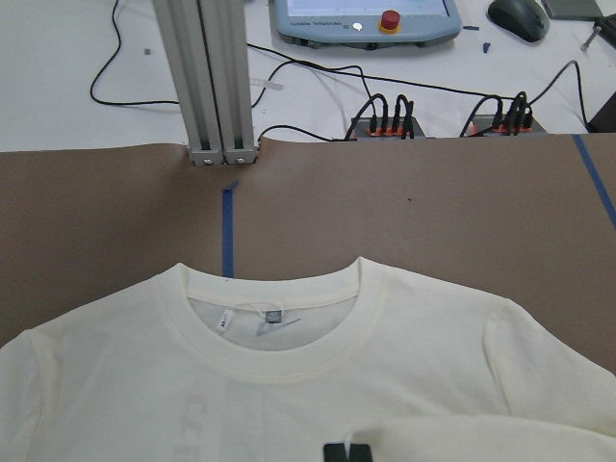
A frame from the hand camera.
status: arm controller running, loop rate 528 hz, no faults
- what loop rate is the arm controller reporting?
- the arm controller is reporting a loop rate of 528 hz.
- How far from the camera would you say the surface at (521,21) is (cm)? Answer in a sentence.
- In this image, the depth of the surface at (521,21) is roughly 75.4 centimeters.
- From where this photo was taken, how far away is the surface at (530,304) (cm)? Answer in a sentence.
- The surface at (530,304) appears at a camera distance of 41.0 centimeters.
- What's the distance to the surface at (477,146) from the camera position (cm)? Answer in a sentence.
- The surface at (477,146) has a depth from the camera of 49.8 centimeters.
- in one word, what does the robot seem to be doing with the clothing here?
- folding
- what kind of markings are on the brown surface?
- there are straight blue stripes on it that look like tape.
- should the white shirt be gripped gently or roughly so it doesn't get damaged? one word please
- gently
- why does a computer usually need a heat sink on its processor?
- it draws heat away from the processor so it doesn't overheat.
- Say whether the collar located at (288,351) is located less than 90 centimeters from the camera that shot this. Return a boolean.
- true
